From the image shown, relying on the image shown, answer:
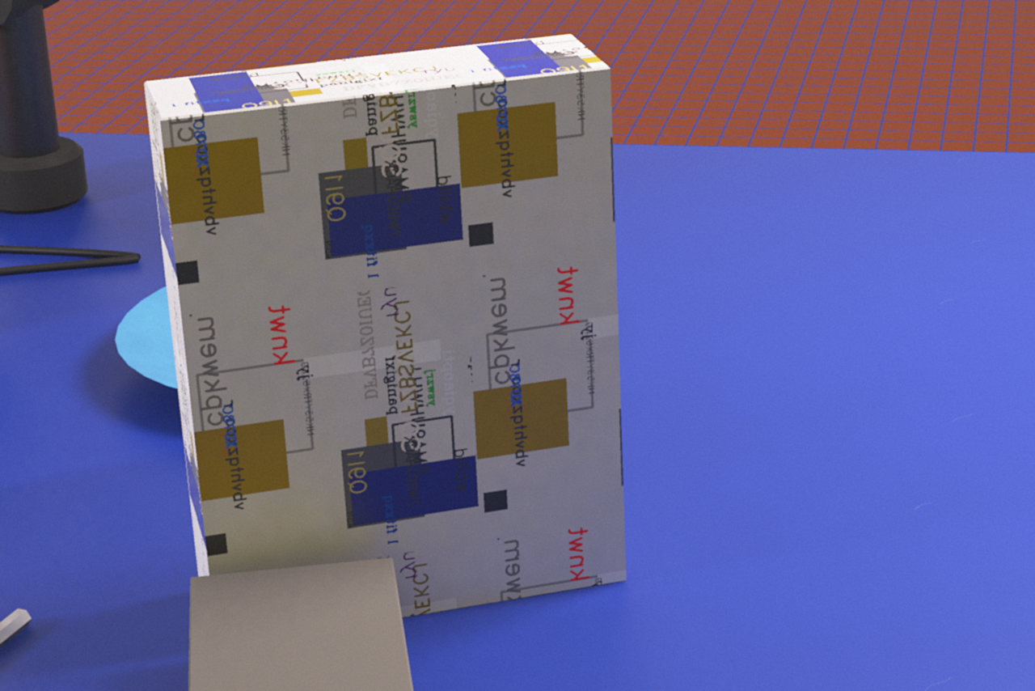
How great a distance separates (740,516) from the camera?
106.0 centimetres

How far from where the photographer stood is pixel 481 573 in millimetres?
988

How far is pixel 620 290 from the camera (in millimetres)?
1334

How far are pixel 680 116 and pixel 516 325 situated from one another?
3277mm

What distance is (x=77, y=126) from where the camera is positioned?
4.302 meters

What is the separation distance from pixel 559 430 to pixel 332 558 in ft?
0.357

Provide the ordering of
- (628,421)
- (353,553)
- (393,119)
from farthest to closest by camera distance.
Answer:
1. (628,421)
2. (353,553)
3. (393,119)

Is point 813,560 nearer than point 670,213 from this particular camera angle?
Yes

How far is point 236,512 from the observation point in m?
0.948

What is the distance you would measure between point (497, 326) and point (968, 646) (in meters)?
0.232

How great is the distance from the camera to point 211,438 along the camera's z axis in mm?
934

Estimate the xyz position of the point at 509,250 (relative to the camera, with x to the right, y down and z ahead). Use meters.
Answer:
(-0.003, -0.038, 0.937)

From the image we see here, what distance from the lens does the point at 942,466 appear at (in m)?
1.099

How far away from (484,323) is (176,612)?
191 millimetres

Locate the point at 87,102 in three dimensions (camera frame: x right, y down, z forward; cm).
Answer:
(-82.5, -46.7, 445.0)

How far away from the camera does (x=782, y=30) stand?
4709 millimetres

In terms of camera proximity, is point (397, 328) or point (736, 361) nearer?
point (397, 328)
